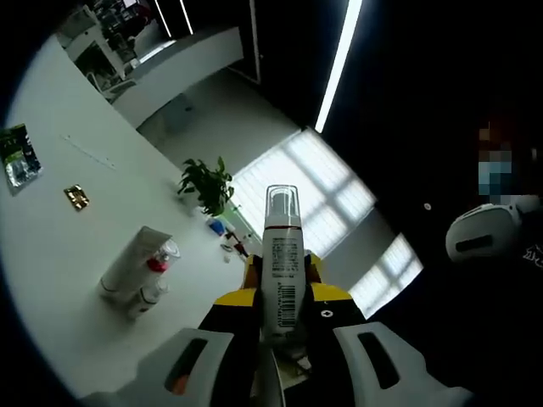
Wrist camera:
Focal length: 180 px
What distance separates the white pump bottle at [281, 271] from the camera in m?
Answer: around 0.105 m
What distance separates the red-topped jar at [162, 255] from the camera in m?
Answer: around 0.226 m
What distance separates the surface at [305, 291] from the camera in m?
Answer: around 0.100 m
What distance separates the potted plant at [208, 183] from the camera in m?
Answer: around 0.980 m
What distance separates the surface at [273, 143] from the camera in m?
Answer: around 2.804 m
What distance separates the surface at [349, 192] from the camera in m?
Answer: around 2.654 m
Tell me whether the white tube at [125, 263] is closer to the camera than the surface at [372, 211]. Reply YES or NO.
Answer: YES
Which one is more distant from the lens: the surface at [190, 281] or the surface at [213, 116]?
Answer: the surface at [213, 116]
